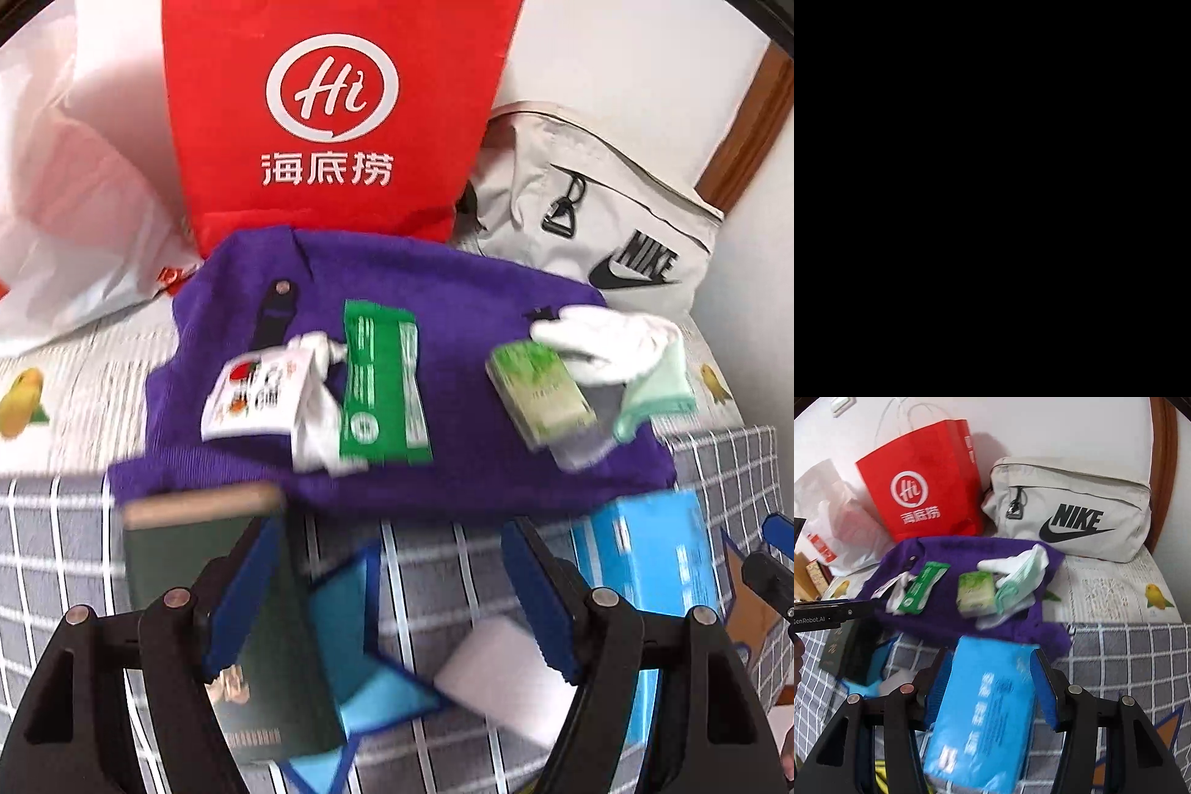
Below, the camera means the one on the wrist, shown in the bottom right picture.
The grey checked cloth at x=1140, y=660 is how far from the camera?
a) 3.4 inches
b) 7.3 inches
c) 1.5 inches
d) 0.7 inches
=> b
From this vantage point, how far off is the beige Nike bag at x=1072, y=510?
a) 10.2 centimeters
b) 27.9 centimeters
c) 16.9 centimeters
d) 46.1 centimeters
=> b
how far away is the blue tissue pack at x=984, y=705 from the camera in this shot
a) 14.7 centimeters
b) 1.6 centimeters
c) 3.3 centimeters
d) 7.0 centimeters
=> a
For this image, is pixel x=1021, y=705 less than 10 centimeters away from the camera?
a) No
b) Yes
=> a
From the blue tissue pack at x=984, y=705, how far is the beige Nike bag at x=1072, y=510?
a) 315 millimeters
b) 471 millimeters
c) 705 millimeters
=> a
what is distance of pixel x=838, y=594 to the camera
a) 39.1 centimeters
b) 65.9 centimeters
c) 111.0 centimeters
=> a
